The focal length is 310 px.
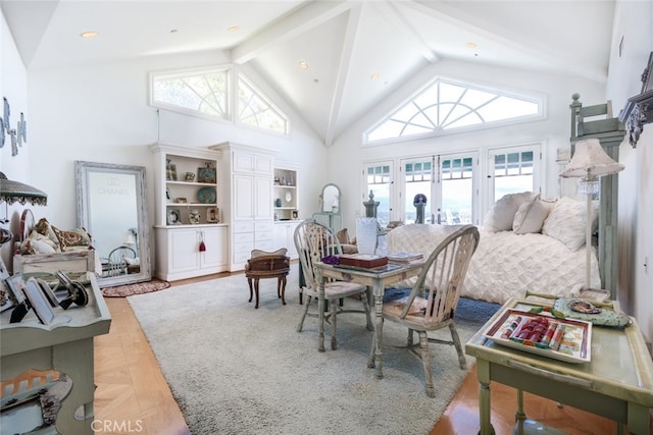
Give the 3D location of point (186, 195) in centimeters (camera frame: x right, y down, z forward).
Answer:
(-245, -39, 543)

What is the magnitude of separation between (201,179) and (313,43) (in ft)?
10.0

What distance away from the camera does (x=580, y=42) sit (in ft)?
12.0

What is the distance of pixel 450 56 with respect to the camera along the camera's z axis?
5746mm

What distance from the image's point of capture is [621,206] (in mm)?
2859

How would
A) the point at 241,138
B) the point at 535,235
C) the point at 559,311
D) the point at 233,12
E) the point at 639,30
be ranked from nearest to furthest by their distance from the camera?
the point at 559,311 → the point at 639,30 → the point at 535,235 → the point at 233,12 → the point at 241,138

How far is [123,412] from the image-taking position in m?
1.71

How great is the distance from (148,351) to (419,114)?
6149 mm

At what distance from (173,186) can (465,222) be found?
17.4ft

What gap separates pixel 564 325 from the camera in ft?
4.01

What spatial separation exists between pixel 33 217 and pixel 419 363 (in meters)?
4.36

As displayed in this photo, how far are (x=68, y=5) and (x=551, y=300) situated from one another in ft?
14.2

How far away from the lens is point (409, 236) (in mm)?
3494

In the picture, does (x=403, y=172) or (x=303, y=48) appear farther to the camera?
(x=403, y=172)

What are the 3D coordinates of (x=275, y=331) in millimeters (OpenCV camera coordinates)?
(-455, 1030, 2799)

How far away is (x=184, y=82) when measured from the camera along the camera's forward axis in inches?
213

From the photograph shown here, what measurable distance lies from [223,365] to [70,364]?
1.31 metres

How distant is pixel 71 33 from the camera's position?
3.27m

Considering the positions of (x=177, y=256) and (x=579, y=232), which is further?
(x=177, y=256)

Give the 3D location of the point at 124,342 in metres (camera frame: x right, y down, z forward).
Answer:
(-1.70, 1.06, 2.62)

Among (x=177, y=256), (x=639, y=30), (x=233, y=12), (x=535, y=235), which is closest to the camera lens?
(x=639, y=30)

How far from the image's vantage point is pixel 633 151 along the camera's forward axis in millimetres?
2289
